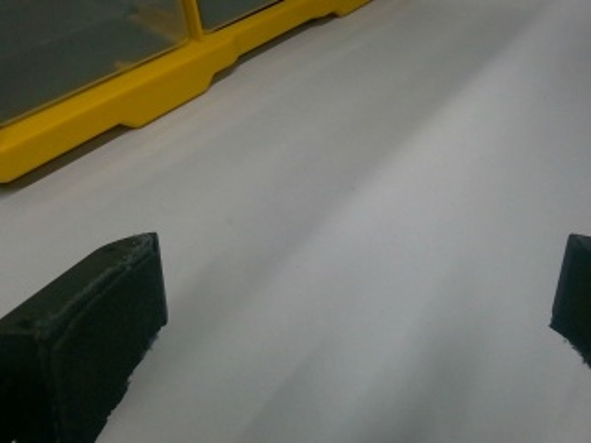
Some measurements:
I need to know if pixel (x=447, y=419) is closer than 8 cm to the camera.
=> No
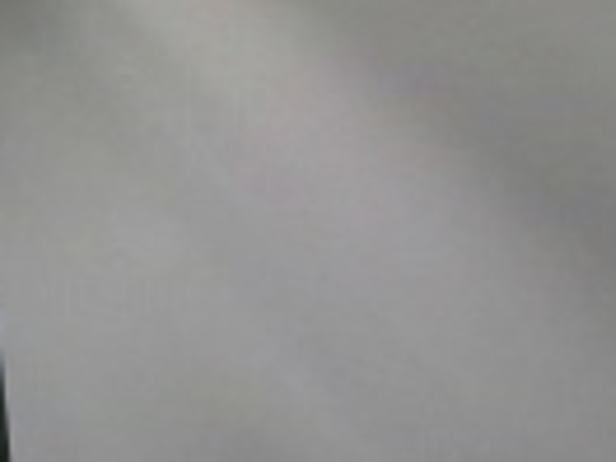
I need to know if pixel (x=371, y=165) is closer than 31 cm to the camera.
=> Yes
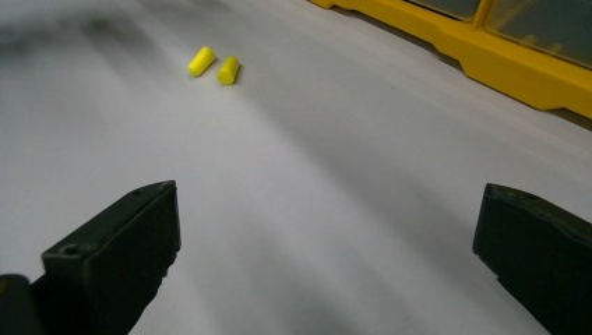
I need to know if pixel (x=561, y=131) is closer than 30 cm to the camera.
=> Yes
